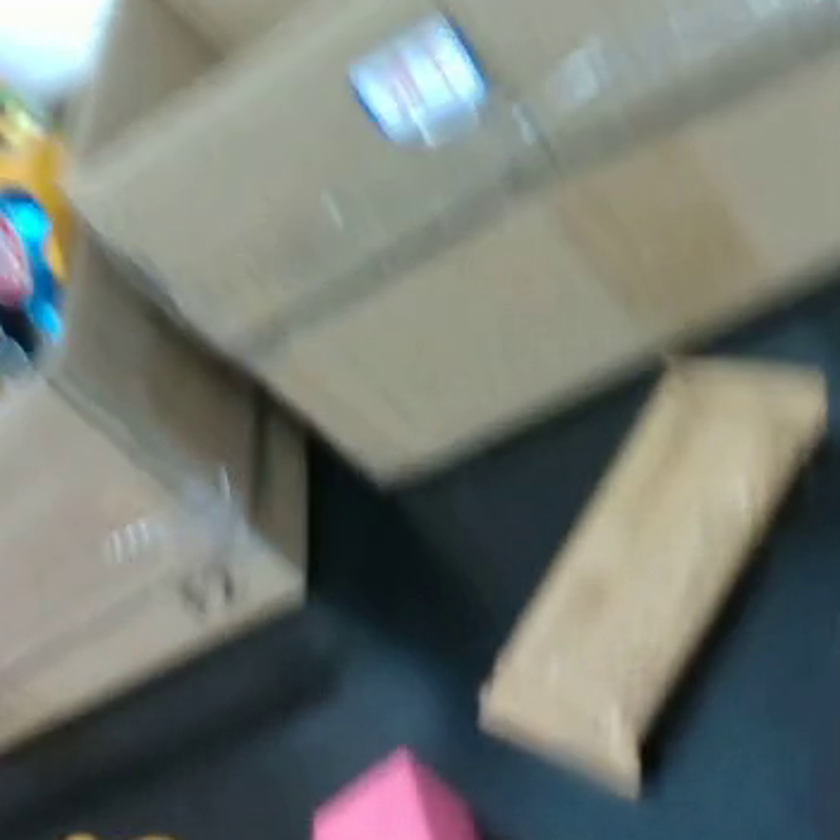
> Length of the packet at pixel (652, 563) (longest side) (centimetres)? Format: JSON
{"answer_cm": 14.4}
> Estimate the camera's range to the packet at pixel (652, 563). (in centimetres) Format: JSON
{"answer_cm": 43.1}
